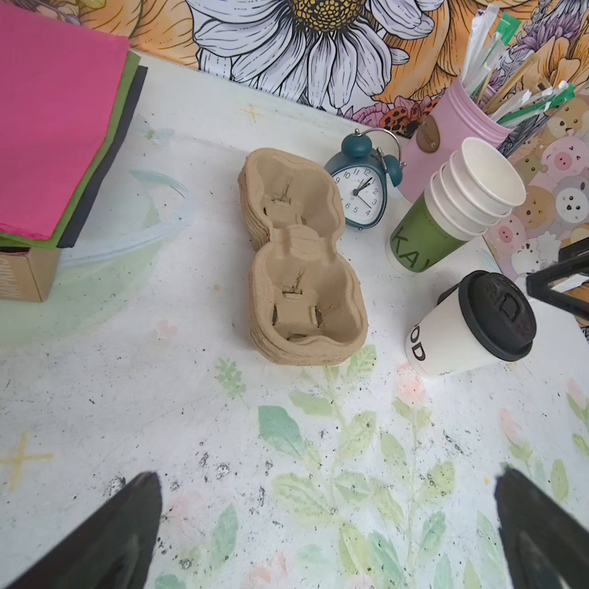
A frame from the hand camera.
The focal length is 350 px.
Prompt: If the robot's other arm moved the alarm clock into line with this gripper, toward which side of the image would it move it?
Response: left

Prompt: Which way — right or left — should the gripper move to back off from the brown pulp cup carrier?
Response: right

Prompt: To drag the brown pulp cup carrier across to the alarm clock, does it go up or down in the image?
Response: up

